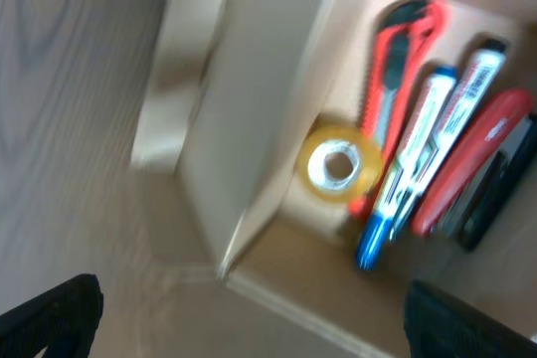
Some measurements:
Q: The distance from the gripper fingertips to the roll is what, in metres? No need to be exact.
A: approximately 0.16 m
